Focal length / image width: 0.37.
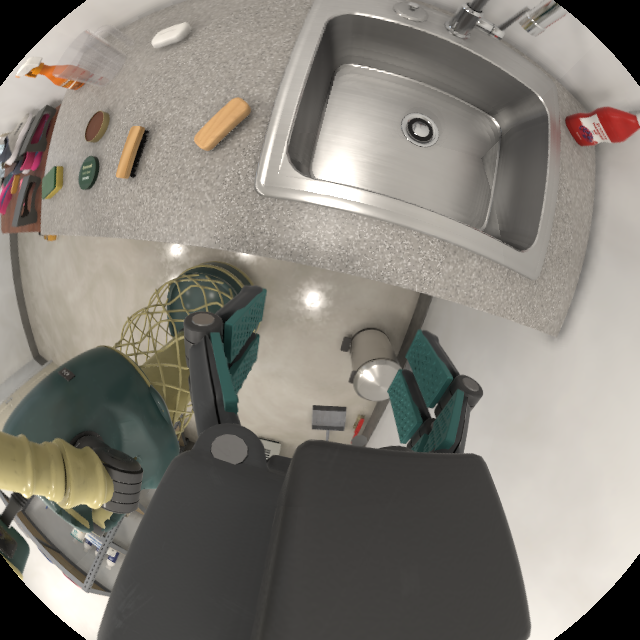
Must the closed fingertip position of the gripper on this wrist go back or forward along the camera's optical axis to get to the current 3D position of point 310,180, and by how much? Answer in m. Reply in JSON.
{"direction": "forward", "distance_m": 0.163}

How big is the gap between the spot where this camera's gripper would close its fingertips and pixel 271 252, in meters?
0.254

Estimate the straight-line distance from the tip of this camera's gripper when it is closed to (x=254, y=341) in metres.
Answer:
0.046

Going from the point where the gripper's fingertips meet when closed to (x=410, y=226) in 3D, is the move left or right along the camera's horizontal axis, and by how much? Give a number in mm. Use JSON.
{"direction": "right", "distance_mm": 124}

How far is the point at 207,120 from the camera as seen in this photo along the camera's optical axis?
258mm

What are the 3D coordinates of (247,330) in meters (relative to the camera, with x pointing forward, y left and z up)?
(0.112, 0.035, -0.005)

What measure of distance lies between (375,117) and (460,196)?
26.0cm

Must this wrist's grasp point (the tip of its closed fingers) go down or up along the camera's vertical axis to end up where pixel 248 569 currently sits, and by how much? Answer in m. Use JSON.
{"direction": "down", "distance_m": 0.019}

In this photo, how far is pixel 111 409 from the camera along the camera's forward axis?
0.400 m

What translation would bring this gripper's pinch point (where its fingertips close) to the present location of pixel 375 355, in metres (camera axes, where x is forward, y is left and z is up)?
(0.954, -0.252, -0.146)

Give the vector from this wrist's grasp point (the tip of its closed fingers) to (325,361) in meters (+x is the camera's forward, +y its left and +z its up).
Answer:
(1.340, -0.027, -0.239)

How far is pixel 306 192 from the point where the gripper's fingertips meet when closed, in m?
0.263

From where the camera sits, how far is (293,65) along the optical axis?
21.6 cm

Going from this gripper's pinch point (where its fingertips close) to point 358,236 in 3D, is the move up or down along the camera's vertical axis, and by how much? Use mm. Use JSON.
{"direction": "up", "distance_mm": 140}

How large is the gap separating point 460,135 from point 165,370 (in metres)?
1.255

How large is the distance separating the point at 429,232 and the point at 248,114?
1.056 ft

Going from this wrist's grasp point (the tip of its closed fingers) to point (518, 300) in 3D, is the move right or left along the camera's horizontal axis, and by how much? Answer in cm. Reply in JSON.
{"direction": "right", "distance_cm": 37.2}

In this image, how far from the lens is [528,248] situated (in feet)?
1.006

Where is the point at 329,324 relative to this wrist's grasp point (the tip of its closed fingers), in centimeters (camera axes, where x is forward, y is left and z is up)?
(124.2, -4.7, -0.6)

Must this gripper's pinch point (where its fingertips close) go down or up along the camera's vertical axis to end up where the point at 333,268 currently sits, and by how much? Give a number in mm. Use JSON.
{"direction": "up", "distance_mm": 96}
